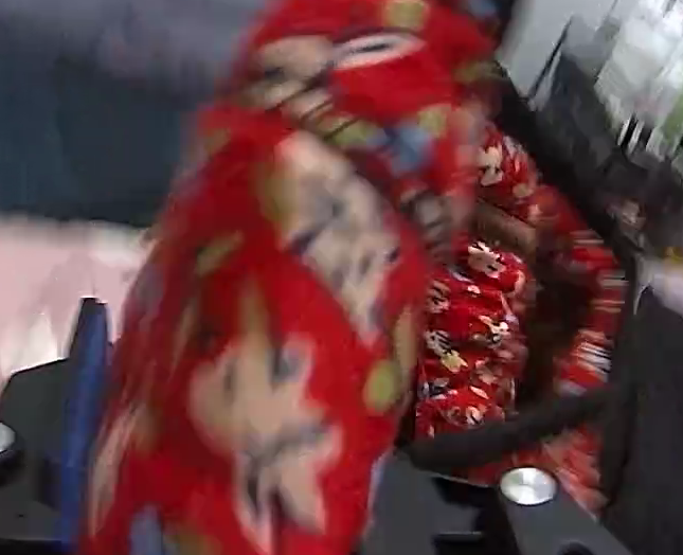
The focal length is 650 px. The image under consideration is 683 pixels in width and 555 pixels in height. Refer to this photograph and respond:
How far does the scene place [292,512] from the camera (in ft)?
0.228

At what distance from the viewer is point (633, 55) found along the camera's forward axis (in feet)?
3.882

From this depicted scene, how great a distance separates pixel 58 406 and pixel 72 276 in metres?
0.560

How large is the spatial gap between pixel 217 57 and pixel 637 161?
76.4 centimetres

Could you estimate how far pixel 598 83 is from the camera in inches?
50.63

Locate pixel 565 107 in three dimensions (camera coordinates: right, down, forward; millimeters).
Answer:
(525, -353, 1404)

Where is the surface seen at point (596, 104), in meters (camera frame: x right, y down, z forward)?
(0.548, -0.326, 1.271)

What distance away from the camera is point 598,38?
135.6cm

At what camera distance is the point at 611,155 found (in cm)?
115.3

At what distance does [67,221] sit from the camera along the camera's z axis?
114.6 cm

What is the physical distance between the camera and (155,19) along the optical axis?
957mm

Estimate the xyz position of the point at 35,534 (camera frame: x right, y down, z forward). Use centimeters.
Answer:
(-3.4, 3.3, 6.9)

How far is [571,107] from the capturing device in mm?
1378

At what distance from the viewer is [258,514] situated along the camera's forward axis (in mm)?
68
